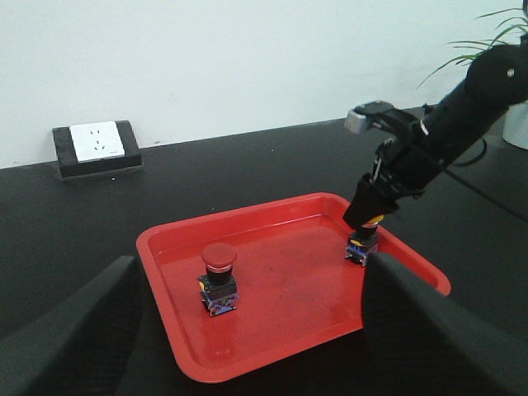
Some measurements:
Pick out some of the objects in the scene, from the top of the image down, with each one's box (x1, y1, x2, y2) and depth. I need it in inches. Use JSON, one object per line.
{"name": "white power outlet box", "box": [69, 121, 125, 163], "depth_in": 31.5}
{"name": "red tray", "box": [137, 193, 450, 383], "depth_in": 19.8}
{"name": "small block with red cap", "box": [198, 243, 238, 317], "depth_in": 17.8}

